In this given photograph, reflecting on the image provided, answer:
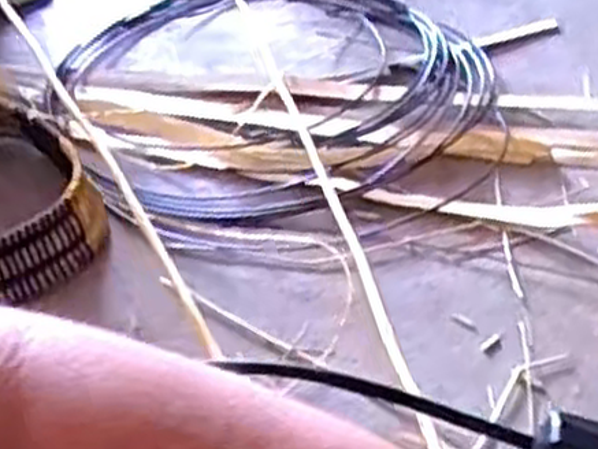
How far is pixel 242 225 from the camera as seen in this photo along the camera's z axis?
58.27 inches

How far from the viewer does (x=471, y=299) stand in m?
1.37

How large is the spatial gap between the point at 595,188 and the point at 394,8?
0.57m

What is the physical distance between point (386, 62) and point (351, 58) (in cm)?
7.2

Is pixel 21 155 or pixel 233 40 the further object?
pixel 233 40

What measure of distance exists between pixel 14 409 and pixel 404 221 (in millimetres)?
1190

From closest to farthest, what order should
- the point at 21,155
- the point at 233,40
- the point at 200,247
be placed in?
the point at 200,247
the point at 21,155
the point at 233,40

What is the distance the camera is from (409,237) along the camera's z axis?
4.654 feet

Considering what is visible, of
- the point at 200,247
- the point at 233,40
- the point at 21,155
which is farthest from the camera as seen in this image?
the point at 233,40

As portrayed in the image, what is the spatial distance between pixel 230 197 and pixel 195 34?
478 millimetres

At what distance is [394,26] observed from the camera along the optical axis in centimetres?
184.8

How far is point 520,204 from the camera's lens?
1488 millimetres

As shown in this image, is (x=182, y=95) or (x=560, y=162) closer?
(x=560, y=162)

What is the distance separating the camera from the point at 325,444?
277 millimetres

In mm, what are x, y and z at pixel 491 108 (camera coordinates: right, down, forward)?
(292, -175, 1593)

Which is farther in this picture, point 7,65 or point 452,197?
point 7,65

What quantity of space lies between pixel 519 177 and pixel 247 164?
1.298 ft

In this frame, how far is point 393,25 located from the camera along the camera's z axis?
6.085ft

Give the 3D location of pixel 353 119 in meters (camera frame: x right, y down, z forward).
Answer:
(0.084, -0.161, 1.623)

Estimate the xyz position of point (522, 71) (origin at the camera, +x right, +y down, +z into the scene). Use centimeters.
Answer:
(38.5, -26.3, 181.7)

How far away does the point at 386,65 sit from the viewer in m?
1.75

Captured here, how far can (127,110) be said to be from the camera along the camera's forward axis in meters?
1.73

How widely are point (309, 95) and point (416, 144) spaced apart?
226 mm
